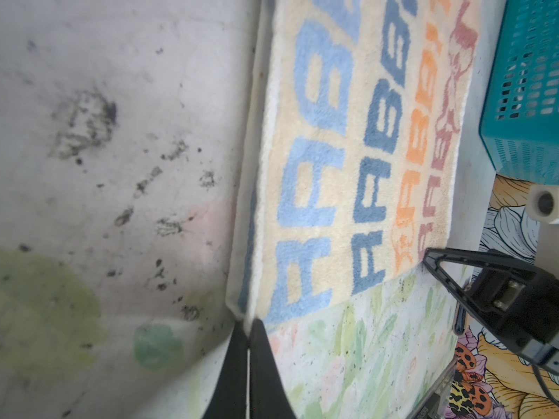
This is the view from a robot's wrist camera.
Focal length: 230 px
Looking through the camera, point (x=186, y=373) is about 87 mm away.
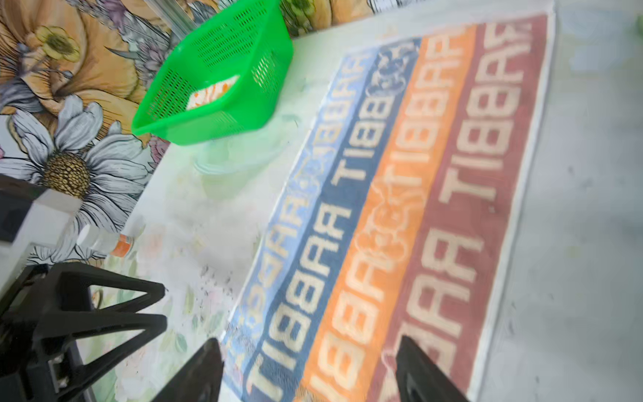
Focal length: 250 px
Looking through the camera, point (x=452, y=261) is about 218 mm away.
